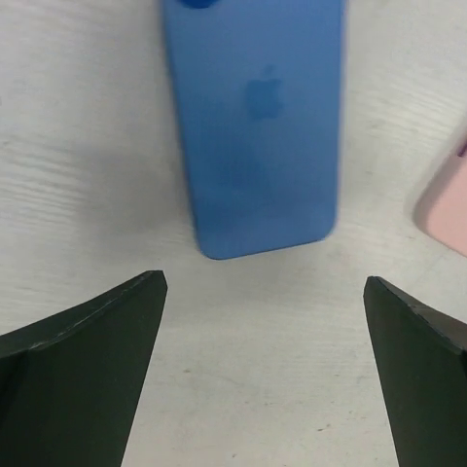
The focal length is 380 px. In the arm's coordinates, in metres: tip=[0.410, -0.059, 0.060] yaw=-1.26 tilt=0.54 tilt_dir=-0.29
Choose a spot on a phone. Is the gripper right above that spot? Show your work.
Phone: pixel (255, 63)
Where the gripper would land: (240, 241)
Error right in the image ≈ 0.009 m
Error up in the image ≈ 0.077 m
Image right, in the arm's axes = (cos(yaw), sin(yaw)) = (cos(-1.26), sin(-1.26)) = (0.306, -0.952)
Image up, in the arm's axes = (-sin(yaw), cos(yaw)) = (0.952, 0.306)
Move = error right × image right + error up × image up = 0.009 × (0.306, -0.952) + 0.077 × (0.952, 0.306) = (0.076, 0.015) m
Goal = tip + move = (0.410, -0.059) + (0.076, 0.015) = (0.486, -0.044) m
Length of the move = √(0.076² + 0.015²) = 0.077 m
Lined up (within 0.02 m)? 0.077 ≥ 0.02, so no
